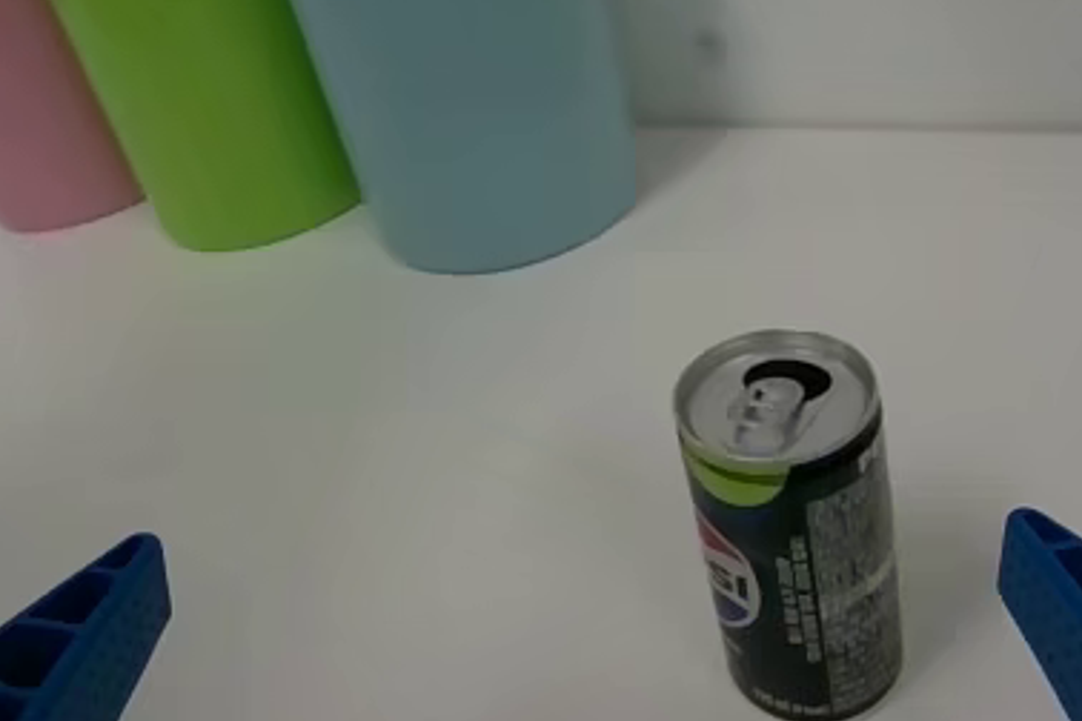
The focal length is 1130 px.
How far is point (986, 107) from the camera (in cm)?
58.5
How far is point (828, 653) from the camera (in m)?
0.298
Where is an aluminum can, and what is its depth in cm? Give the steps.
Position in the image: (791, 530)
Edges: (700, 541), (890, 513)
Size in the image = sqrt((890 - 700)^2 + (541 - 513)^2) = 192 px
Real size: about 4.9 cm
Depth = focal length * real size / size in the image = 1130 * 4.9 / 192 = 28.8 cm
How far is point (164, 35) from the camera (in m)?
0.581
